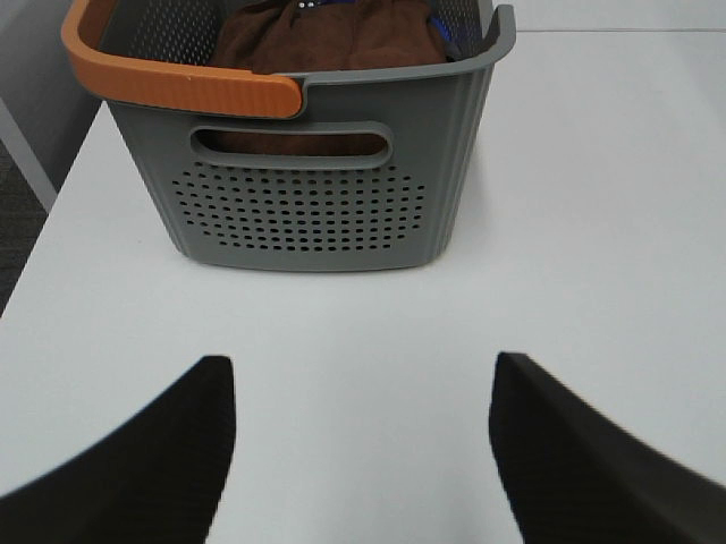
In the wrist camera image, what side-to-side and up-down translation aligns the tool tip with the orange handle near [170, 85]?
3.9 inches to the left; 1.8 inches up
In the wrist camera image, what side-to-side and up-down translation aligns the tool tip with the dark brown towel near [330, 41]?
0.8 inches to the left; 2.6 inches up
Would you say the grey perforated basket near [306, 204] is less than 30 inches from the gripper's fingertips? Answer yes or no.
Yes
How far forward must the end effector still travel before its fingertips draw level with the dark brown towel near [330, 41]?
16.4 inches
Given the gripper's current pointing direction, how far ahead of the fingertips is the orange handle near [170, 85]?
8.4 inches
